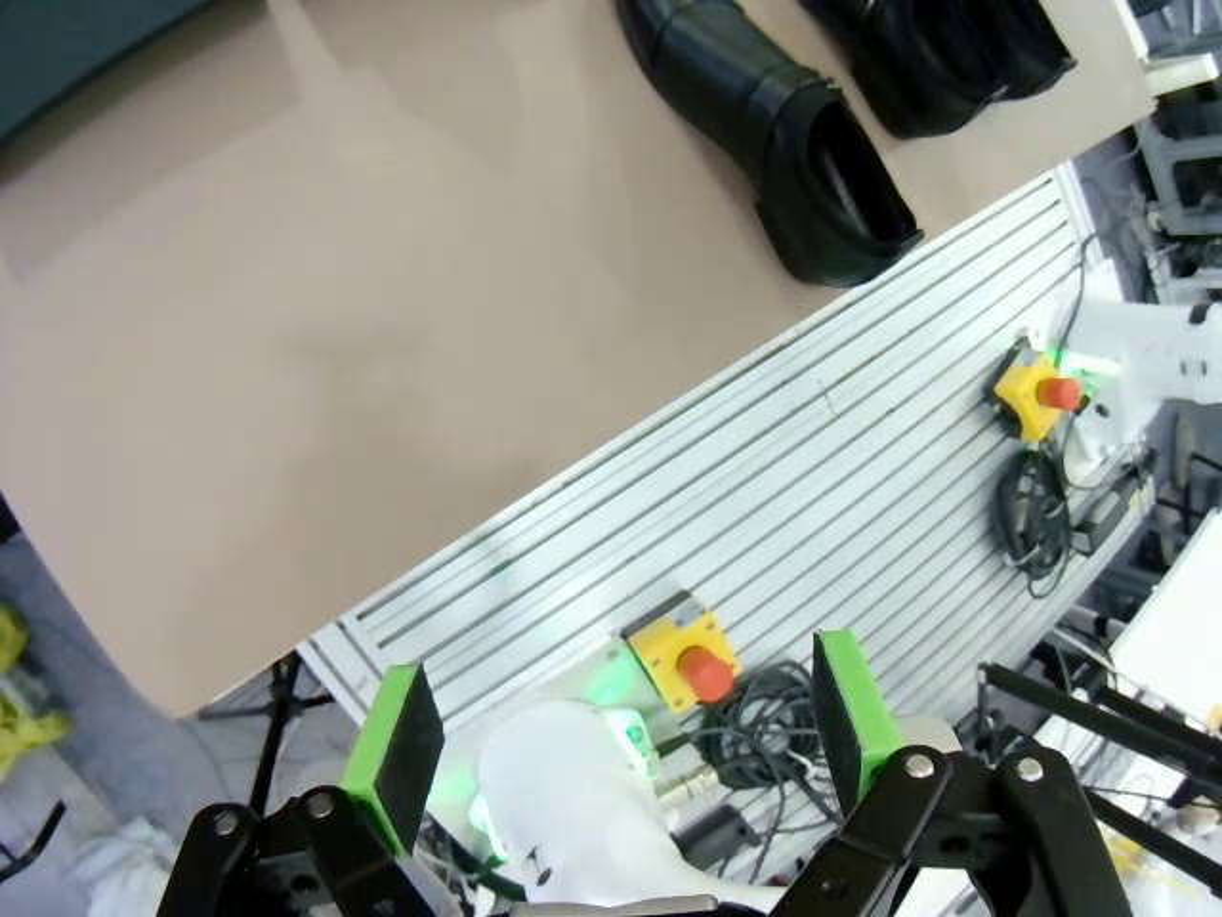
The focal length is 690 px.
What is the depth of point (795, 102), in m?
0.347
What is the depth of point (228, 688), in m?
0.388
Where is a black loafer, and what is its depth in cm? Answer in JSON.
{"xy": [833, 211], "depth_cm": 37.4}
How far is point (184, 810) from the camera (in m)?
1.225
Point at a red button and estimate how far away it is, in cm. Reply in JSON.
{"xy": [711, 677], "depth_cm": 54.6}
